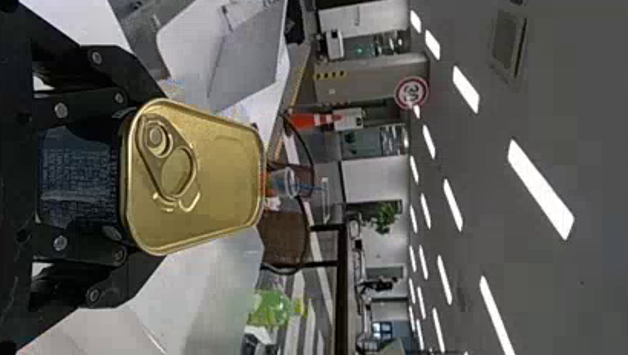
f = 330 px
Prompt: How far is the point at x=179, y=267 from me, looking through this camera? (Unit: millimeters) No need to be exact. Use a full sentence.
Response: Along the camera's viewing axis, the point at x=179, y=267 is 552 mm out.

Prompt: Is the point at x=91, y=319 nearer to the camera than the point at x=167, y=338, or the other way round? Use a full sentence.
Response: In the depth comparison of the point at x=167, y=338 and the point at x=91, y=319, the closer one is the point at x=91, y=319.

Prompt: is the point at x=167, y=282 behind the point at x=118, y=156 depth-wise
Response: Yes

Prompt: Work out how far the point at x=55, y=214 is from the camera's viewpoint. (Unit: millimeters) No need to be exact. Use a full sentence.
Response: From the viewpoint of this photo, the point at x=55, y=214 is 123 mm away.

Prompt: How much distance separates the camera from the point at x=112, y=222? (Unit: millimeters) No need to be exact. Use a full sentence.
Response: The point at x=112, y=222 appears at a camera distance of 125 mm.

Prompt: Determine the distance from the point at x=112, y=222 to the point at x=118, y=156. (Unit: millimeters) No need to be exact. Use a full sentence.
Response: The point at x=112, y=222 and the point at x=118, y=156 sit about 25 mm from each other.

